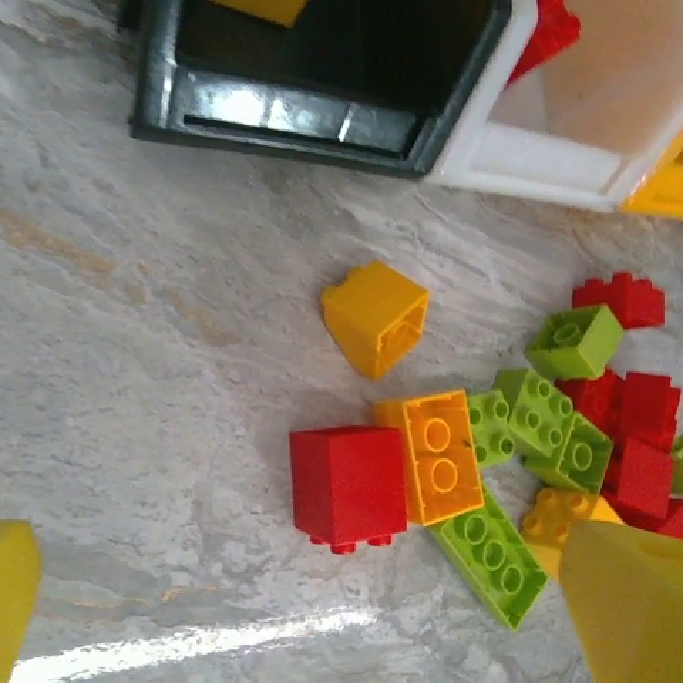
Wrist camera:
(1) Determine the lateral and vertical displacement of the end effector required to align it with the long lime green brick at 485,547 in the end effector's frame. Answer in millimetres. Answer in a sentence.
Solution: Move the gripper 84 mm right and 116 mm down.
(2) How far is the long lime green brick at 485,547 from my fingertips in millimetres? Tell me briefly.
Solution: Approximately 184 mm.
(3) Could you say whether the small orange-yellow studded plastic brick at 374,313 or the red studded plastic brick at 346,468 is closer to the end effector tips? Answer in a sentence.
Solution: The red studded plastic brick is closer.
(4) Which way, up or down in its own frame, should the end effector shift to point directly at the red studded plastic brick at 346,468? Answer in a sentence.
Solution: It's down in the gripper's frame.
